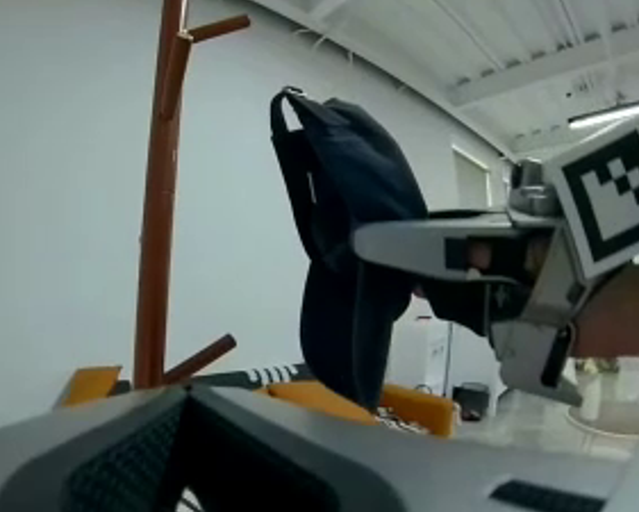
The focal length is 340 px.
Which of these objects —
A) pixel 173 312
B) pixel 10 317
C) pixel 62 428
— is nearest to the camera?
pixel 62 428

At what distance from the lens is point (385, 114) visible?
2562mm

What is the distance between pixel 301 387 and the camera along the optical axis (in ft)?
5.647

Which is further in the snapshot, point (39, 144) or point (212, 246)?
point (212, 246)

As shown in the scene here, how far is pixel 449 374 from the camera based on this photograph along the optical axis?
2.829m

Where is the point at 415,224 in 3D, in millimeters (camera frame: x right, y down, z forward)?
(61, -20, 231)

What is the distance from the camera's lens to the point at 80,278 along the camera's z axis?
42.14 inches

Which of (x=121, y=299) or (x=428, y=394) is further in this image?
(x=428, y=394)

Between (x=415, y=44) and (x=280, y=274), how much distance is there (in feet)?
6.639

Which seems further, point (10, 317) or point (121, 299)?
point (121, 299)

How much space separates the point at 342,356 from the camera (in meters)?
0.281

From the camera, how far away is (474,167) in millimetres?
3803

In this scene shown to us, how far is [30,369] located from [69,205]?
0.657 meters

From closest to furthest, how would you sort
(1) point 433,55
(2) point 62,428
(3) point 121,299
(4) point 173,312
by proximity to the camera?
1. (2) point 62,428
2. (3) point 121,299
3. (4) point 173,312
4. (1) point 433,55

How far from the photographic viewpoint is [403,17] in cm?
211.7

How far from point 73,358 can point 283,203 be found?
1.246m

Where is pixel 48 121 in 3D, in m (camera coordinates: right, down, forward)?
(-0.984, -0.518, 0.952)

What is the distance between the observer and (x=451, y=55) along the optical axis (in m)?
2.616

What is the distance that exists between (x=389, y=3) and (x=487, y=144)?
261.0 cm

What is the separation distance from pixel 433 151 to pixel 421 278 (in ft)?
10.163

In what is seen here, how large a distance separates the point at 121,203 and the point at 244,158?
2.191ft

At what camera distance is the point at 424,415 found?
5.946ft

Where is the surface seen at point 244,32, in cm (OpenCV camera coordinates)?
(-33.1, -122.3, 164.7)
